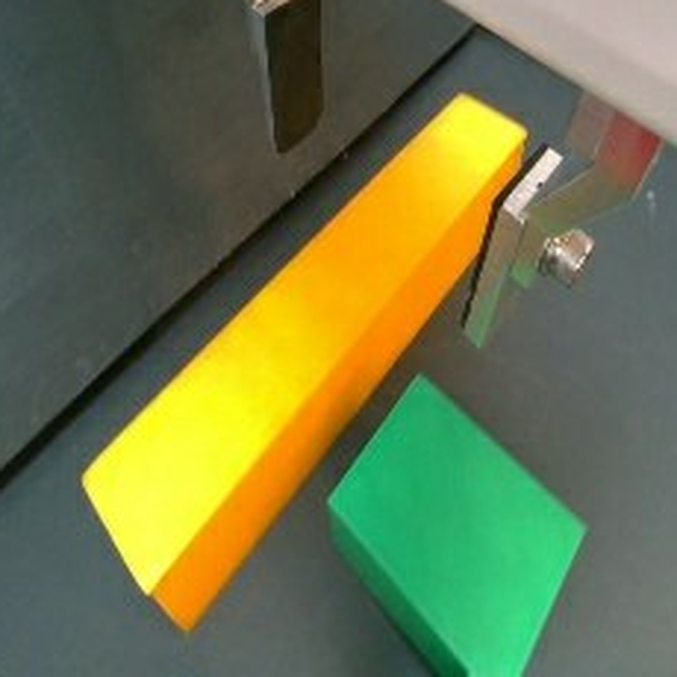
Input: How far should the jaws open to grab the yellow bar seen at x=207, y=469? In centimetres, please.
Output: approximately 5.3 centimetres
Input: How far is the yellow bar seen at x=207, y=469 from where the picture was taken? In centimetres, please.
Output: approximately 13.5 centimetres
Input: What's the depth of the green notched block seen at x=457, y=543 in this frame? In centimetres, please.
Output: approximately 12.9 centimetres
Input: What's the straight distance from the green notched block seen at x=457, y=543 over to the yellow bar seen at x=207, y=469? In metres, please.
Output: approximately 0.074 metres
